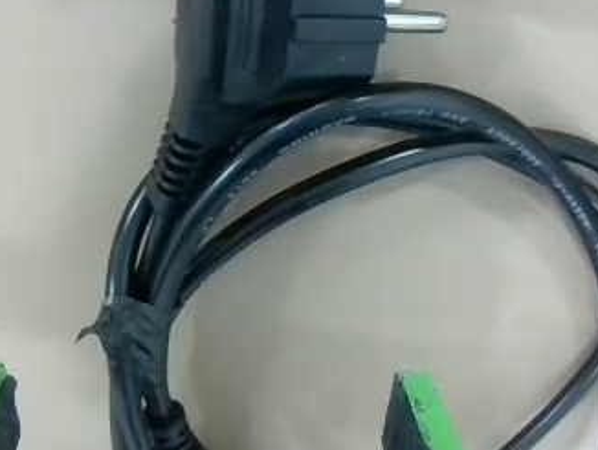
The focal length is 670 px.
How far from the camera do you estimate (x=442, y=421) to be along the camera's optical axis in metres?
0.12

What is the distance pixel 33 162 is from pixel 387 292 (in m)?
0.10

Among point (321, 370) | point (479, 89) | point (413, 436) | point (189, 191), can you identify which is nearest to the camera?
point (413, 436)

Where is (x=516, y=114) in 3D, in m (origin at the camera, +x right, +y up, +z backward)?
(0.055, 0.027, -0.162)

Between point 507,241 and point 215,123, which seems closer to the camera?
point 215,123

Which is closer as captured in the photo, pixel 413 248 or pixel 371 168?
pixel 371 168

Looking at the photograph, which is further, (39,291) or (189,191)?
(39,291)

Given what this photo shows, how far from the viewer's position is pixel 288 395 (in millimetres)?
188

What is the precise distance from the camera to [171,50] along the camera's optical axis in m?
0.15

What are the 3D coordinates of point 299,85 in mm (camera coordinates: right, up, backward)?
(0, 27, -126)

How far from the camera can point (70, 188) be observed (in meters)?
0.16

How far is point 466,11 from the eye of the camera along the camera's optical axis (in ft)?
0.50

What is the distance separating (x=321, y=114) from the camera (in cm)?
13.0

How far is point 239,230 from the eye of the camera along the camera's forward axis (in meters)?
0.16

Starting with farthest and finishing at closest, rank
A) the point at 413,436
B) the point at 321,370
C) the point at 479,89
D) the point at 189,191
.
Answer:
the point at 321,370 → the point at 479,89 → the point at 189,191 → the point at 413,436

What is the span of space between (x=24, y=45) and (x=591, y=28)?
142mm

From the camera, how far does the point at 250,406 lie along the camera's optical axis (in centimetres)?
18.9

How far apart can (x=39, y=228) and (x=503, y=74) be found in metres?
0.13

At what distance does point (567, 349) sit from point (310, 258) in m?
0.09

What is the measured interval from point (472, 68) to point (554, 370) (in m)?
0.10

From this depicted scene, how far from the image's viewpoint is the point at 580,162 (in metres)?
0.16

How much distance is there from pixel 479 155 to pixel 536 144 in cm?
1.8

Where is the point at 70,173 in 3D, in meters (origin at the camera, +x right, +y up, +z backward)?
(-0.058, 0.013, -0.162)
